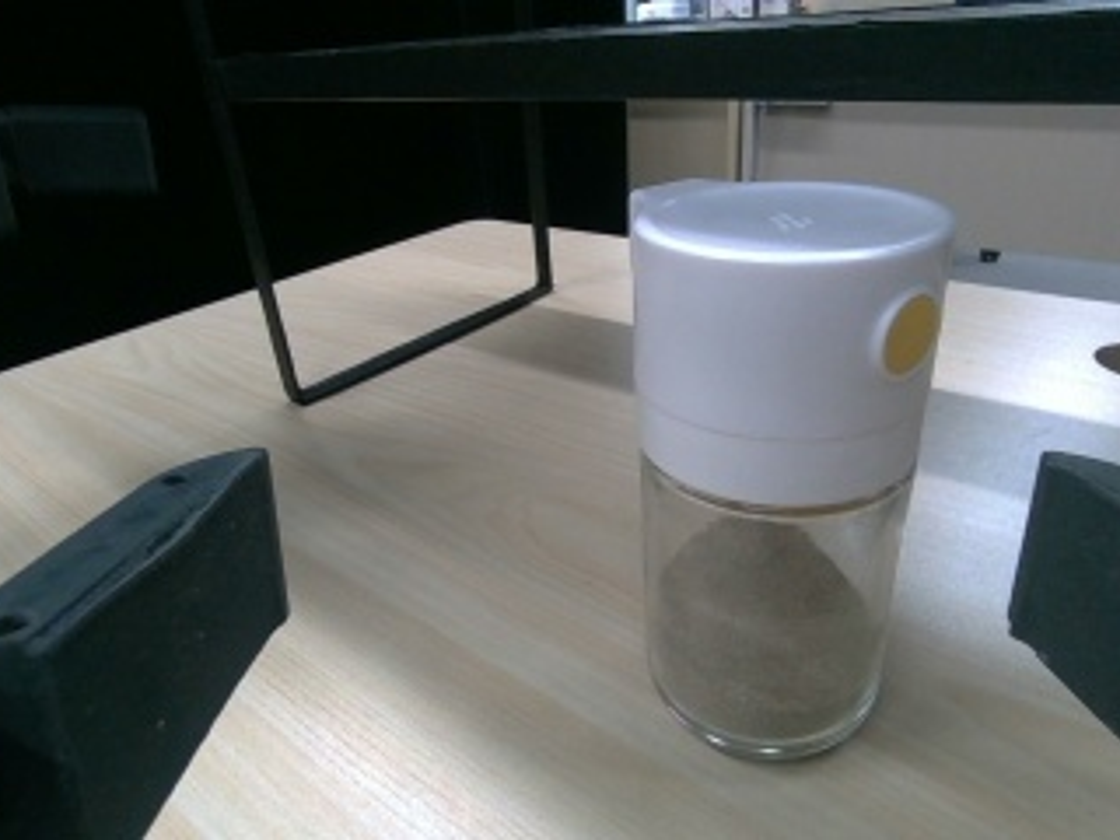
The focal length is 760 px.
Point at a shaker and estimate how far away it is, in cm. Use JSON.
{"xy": [792, 271], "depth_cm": 12.4}
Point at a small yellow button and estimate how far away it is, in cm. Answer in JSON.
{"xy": [915, 323], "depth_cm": 13.3}
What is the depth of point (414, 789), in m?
0.19
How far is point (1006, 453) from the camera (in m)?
0.30
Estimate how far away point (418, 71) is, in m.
0.24
